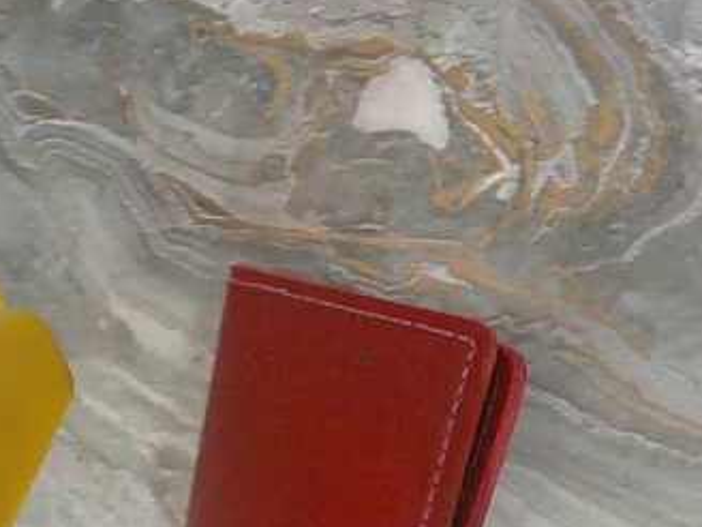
Pixel (245, 365) lies at roughly 168 millimeters from the camera.
Of pixel (46, 431) and pixel (666, 283), the shallower in depth is pixel (46, 431).
Pixel (217, 521) lies at roughly 164 millimeters from the camera.
